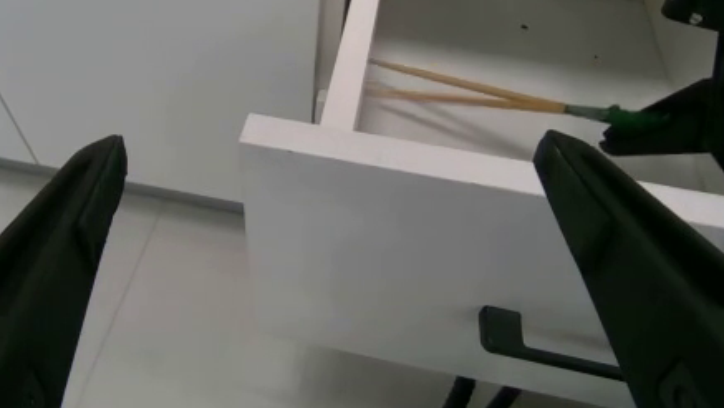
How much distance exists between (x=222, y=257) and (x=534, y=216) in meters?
0.52

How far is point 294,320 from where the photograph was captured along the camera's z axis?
348mm

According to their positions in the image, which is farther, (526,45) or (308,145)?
(526,45)

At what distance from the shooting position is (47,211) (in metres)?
0.09

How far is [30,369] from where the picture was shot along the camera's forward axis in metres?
0.07

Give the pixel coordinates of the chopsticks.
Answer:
(514, 100)

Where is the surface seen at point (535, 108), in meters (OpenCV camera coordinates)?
(0.136, -0.076, 0.447)

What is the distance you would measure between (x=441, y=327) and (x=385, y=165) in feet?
0.51

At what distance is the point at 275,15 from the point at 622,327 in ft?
1.37

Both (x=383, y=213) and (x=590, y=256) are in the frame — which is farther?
(x=383, y=213)

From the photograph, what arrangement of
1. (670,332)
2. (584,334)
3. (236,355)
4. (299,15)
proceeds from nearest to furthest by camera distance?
(670,332) < (584,334) < (299,15) < (236,355)

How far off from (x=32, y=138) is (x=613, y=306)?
0.72 metres

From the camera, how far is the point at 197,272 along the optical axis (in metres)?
0.67

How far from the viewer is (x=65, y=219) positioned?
9.0cm

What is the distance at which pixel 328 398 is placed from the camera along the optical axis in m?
0.60

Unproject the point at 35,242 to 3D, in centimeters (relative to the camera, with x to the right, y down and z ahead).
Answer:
(-5.6, 0.7, 8.7)

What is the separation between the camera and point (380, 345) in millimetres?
370

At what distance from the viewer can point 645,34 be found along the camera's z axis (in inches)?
21.75
